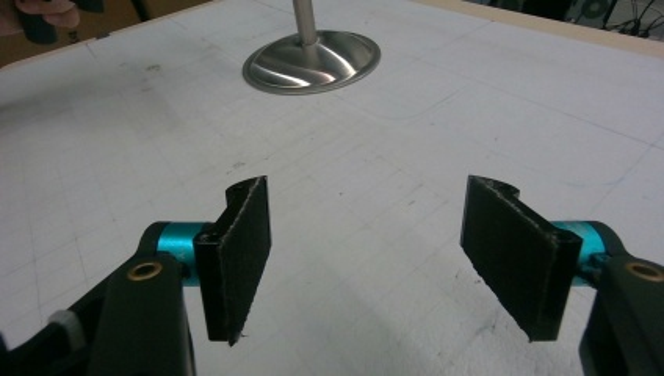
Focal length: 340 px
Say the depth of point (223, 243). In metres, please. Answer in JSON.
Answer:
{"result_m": 0.071}
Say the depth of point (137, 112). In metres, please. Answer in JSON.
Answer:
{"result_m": 0.330}
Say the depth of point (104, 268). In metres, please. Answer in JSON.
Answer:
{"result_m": 0.199}
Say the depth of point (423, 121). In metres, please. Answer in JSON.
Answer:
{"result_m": 0.267}
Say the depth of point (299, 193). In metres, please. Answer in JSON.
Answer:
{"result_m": 0.225}
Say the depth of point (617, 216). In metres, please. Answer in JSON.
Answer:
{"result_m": 0.185}
